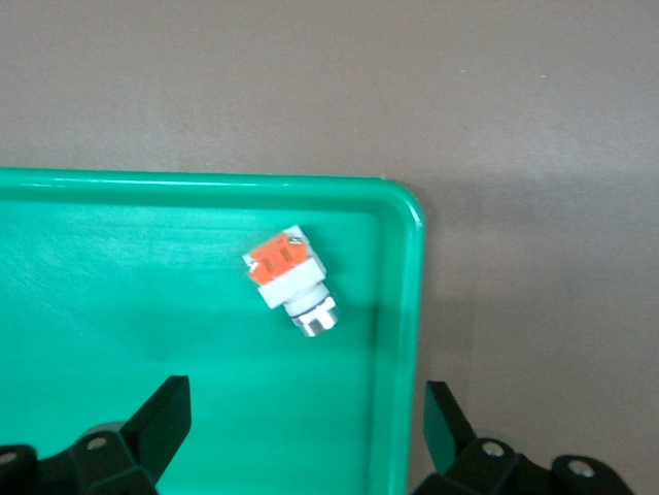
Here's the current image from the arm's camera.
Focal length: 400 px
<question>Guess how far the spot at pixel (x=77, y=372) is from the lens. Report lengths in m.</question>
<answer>0.268</answer>
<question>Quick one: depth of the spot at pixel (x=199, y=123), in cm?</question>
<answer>24.2</answer>
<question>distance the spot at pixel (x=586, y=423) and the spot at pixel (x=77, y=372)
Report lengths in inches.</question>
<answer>13.8</answer>
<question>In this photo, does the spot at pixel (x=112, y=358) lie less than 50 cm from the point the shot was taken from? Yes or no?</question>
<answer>yes</answer>
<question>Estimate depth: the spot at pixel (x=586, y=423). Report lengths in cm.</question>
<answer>27.5</answer>
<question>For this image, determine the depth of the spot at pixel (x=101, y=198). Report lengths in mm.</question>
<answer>242</answer>
